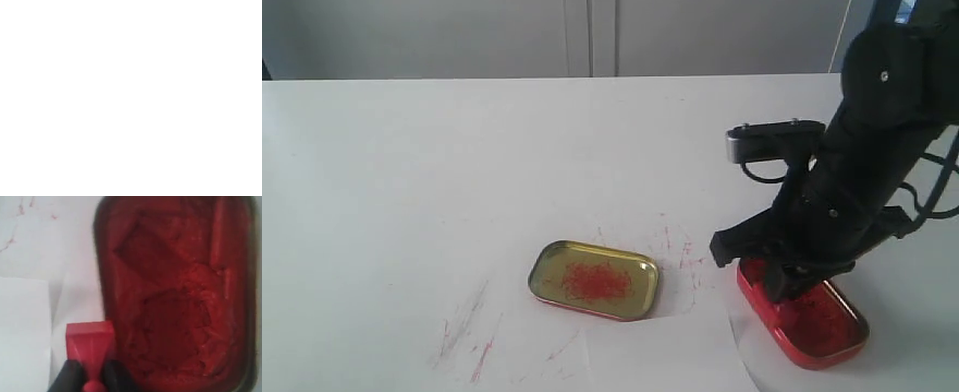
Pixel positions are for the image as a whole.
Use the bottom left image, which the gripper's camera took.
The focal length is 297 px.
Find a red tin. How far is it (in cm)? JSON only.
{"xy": [174, 298], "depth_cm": 17.2}
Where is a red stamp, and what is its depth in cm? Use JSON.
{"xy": [89, 340], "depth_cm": 11.3}
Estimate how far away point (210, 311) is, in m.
0.172
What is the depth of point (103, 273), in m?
0.171
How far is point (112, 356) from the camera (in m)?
0.114
